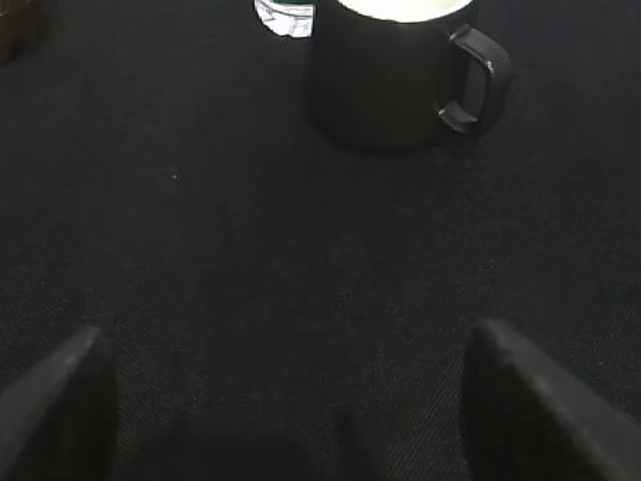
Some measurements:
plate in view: N
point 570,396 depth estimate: 4 inches
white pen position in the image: white pen not found
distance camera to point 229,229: 13 inches
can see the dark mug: Y
